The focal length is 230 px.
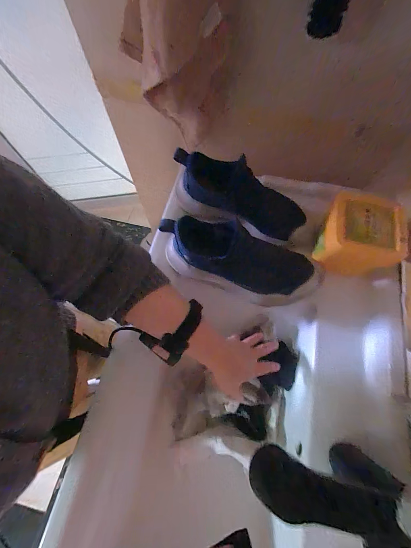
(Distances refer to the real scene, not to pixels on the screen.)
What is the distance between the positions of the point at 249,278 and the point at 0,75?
1.081 meters

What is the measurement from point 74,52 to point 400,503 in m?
0.896

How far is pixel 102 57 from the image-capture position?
1.606ft

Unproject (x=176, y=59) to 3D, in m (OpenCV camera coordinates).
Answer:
(-0.044, -0.325, 0.353)

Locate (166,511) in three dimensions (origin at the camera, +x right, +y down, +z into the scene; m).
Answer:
(-0.065, 0.395, 0.387)

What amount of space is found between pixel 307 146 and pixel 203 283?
0.390m

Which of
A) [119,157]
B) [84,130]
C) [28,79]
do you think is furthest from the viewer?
[119,157]

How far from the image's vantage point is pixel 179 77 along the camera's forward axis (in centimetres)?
39.2

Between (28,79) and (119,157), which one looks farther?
(119,157)

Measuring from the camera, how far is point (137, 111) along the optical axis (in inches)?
23.49

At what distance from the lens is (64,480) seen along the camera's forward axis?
1.278 feet

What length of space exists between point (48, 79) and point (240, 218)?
2.534 ft

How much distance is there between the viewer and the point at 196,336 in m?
0.354

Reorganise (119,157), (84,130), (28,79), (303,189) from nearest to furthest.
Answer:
1. (303,189)
2. (28,79)
3. (84,130)
4. (119,157)

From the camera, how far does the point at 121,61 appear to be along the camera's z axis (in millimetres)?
458

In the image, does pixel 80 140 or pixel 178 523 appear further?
pixel 80 140

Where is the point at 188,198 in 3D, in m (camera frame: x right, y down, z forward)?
(-0.035, -0.155, 0.478)

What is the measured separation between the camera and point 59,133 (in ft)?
3.294

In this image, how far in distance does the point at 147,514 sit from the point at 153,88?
77.1 centimetres

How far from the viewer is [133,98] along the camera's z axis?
21.75 inches

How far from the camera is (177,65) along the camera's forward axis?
0.366 metres

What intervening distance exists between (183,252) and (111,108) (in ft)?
1.736
